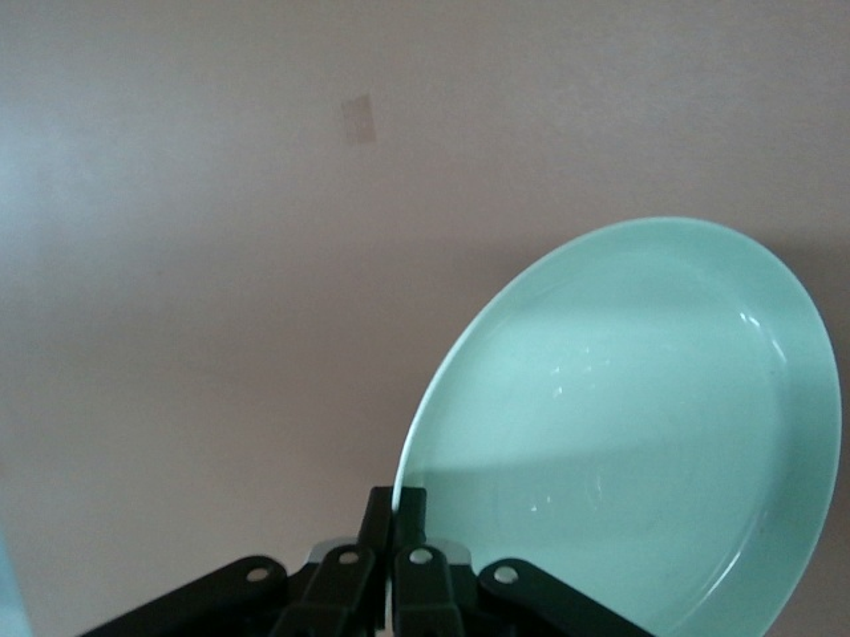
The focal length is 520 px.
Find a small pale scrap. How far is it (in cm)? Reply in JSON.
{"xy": [359, 120], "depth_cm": 33.8}
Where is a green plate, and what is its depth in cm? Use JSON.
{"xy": [627, 430], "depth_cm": 17.6}
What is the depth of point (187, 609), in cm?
9.7
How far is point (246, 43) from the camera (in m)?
0.358
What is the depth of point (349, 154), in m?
0.347
